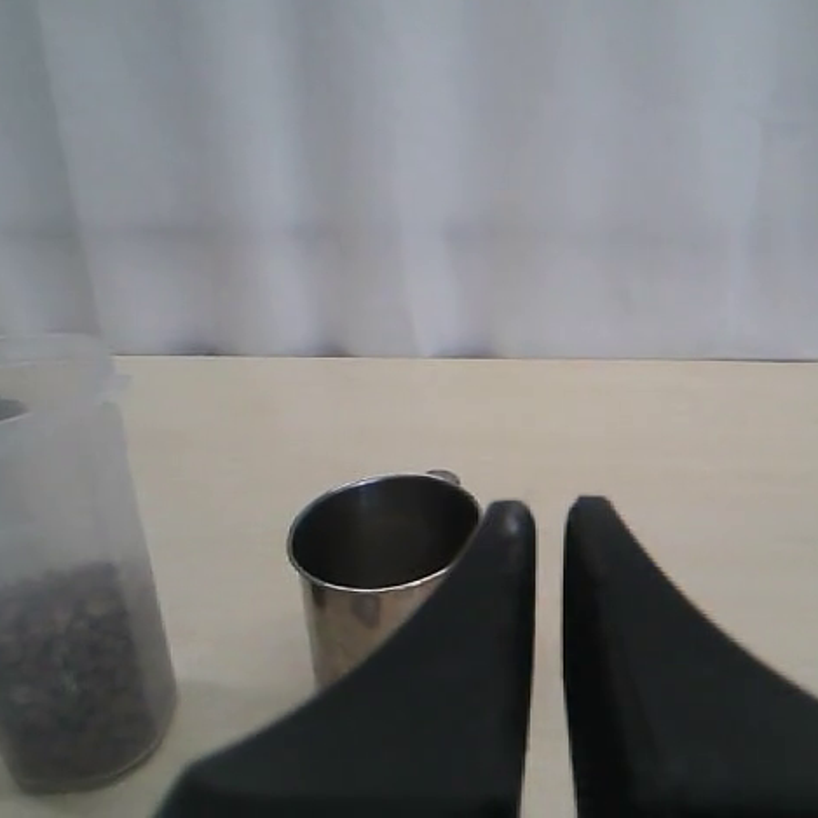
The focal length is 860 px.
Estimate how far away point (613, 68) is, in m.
0.653
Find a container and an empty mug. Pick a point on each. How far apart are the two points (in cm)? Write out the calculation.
Container: at (53, 574), depth ~ 31.5 cm
Empty mug: at (367, 553), depth ~ 40.9 cm
Difference in the image plane ~ 9.8 cm
Depth difference = 40.9 - 31.5 = 9.4 cm
Straight-line distance = sqrt(difference in the image plane**2 + depth difference**2) = sqrt(9.8**2 + 9.4**2) = 13.6 cm
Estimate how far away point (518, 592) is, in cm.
9.0
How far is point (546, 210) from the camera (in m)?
0.708
